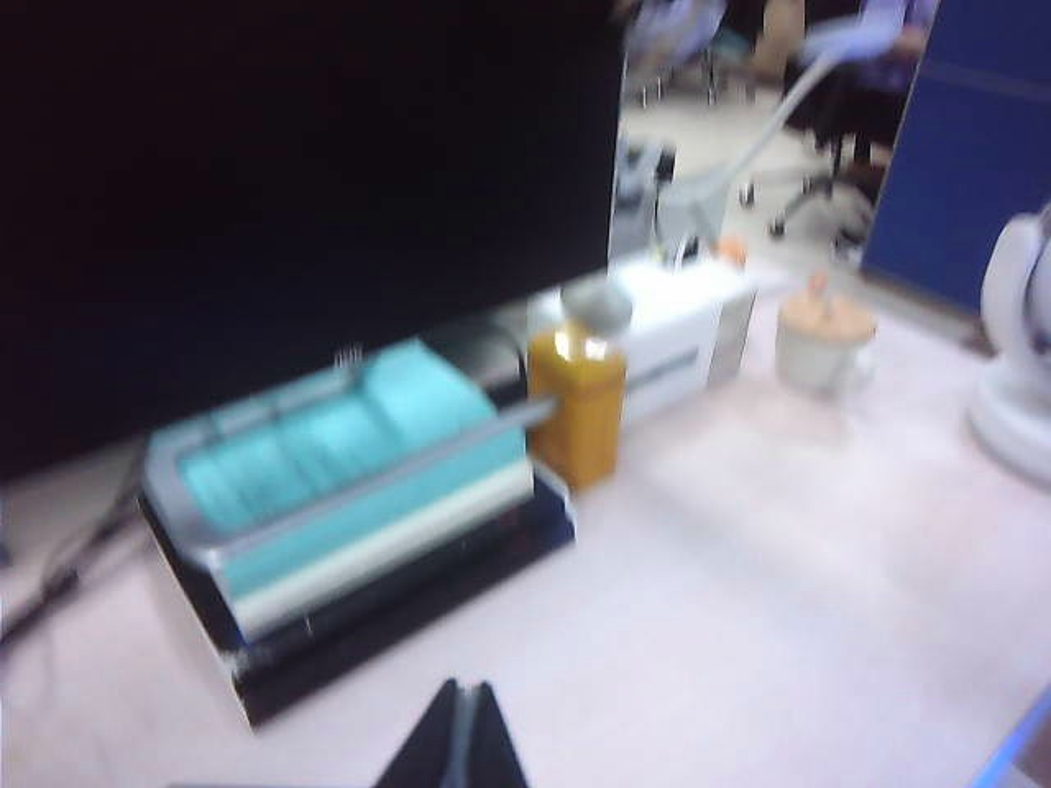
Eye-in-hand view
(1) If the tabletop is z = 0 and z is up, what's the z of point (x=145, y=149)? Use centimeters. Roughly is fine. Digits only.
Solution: 36
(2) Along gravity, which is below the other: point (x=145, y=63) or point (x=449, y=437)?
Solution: point (x=449, y=437)
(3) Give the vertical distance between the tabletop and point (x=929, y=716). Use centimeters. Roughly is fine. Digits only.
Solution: 0
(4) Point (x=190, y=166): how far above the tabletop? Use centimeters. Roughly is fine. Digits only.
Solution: 35
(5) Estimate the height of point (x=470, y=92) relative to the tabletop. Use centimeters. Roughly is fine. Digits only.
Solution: 36
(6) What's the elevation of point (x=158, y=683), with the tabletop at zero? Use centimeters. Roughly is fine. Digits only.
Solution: 0
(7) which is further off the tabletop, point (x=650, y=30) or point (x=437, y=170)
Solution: point (x=650, y=30)
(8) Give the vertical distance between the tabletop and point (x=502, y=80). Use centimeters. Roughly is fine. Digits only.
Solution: 37
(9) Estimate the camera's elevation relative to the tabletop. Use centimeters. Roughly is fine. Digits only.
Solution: 49
